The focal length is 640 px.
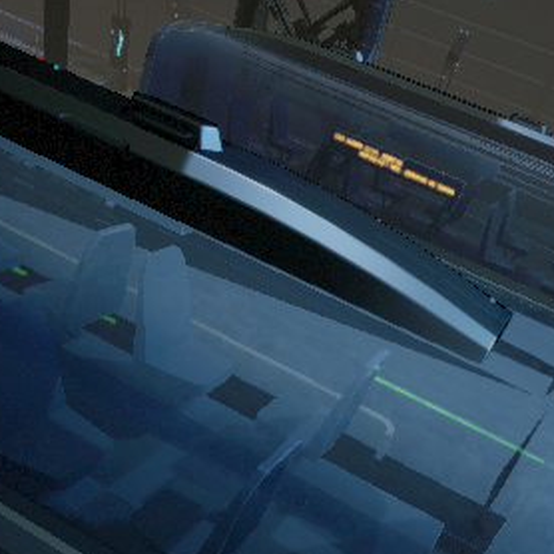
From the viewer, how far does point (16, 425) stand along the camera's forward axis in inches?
136

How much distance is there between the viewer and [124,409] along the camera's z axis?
4.52 metres

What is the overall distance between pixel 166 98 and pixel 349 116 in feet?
13.9

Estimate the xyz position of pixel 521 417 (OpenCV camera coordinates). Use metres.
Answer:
(3.34, 1.91, 8.21)

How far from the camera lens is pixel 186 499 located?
3.24 metres

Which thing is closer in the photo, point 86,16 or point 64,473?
point 64,473

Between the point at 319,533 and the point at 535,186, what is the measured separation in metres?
23.1

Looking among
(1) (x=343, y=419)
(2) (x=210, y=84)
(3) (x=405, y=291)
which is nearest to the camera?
(3) (x=405, y=291)

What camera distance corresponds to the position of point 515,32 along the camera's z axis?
78.3 ft

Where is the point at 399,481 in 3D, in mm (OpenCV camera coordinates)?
(2185, 3644, 10732)

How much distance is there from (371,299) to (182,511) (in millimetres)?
1488

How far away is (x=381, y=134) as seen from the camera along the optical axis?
2695cm

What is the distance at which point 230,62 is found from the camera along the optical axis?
11783 millimetres

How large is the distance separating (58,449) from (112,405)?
1154mm

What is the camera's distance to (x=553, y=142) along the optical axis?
8.37m

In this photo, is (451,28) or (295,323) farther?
(451,28)

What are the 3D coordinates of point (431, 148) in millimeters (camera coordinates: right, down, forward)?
(2488, -1937, 10473)

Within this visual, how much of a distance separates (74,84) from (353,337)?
6322 mm

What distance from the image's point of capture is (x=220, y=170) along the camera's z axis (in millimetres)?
2996

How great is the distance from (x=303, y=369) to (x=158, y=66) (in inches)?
190

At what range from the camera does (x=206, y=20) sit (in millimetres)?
29505

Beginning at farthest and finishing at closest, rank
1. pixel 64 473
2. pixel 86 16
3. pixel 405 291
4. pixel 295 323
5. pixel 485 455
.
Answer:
pixel 86 16
pixel 295 323
pixel 485 455
pixel 64 473
pixel 405 291

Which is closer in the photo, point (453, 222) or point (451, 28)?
point (453, 222)
